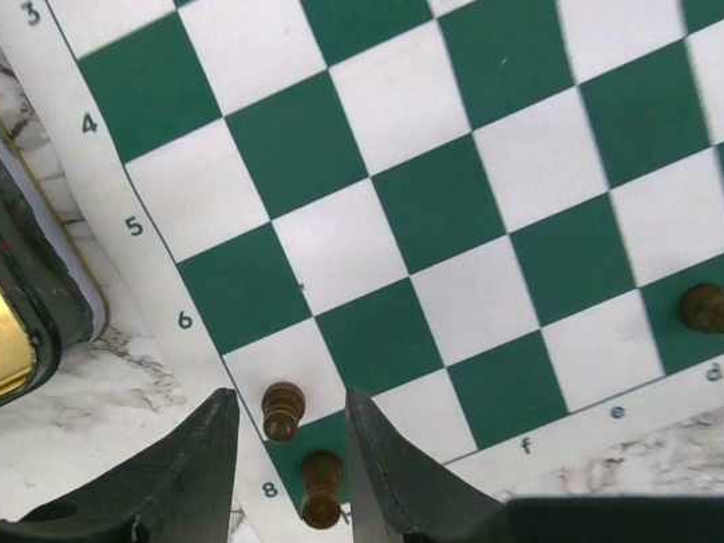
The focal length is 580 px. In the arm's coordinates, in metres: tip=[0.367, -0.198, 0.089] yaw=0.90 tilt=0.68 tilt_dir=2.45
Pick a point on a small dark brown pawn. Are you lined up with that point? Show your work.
Small dark brown pawn: pixel (323, 471)
Spot straight below the gripper: (294, 345)
Offset right in the picture ≈ 0.010 m
Offset up in the picture ≈ -0.046 m
Picture right, in the arm's axes = (cos(yaw), sin(yaw)) = (cos(0.90), sin(0.90)) = (0.622, 0.783)
Picture up, in the arm's axes = (-sin(yaw), cos(yaw)) = (-0.783, 0.622)
Move = offset right · picture right + offset up · picture up = 0.010 · (0.622, 0.783) + (-0.046) · (-0.783, 0.622) = (0.042, -0.021) m
Goal = tip + move = (0.367, -0.198) + (0.042, -0.021) = (0.409, -0.219) m
Length of the move = √(0.042² + (-0.021)²) = 0.047 m
Lined up (within 0.02 m)? 0.047 ≥ 0.02, so no
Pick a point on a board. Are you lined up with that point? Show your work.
Board: pixel (418, 193)
Spot straight below the gripper: (294, 345)
Offset right in the picture ≈ 0.043 m
Offset up in the picture ≈ 0.054 m
Picture right, in the arm's axes = (cos(yaw), sin(yaw)) = (cos(0.90), sin(0.90)) = (0.622, 0.783)
Picture up, in the arm's axes = (-sin(yaw), cos(yaw)) = (-0.783, 0.622)
Move = offset right · picture right + offset up · picture up = 0.043 · (0.622, 0.783) + 0.054 · (-0.783, 0.622) = (-0.016, 0.067) m
Goal = tip + move = (0.367, -0.198) + (-0.016, 0.067) = (0.351, -0.131) m
Length of the move = √((-0.016)² + 0.067²) = 0.069 m
Lined up (within 0.02 m)? 0.069 ≥ 0.02, so no
